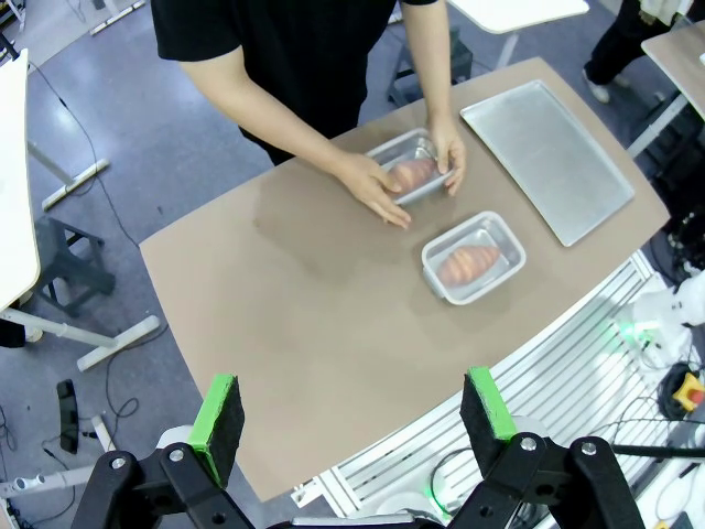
(1) Depth estimate for point <424, 370>, please.
Solution: about 28.6 inches
(2) Give an estimate of the distance between point <626, 72> and point <624, 192>.
Solution: about 88.1 inches
(3) Which is closer to the camera if you compare point <564, 209> and point <611, 45>?
Solution: point <564, 209>
(4) What's the z-distance of point <663, 435> from the camera?
Solution: about 31.0 inches
(5) How far off is point <602, 170> from whoever took this picture?
Solution: about 33.9 inches
(6) how far away is point <624, 192> from the camera in this shot
Solution: about 33.2 inches
(7) Estimate the camera's range to point <626, 72>.
Solution: about 85.3 inches
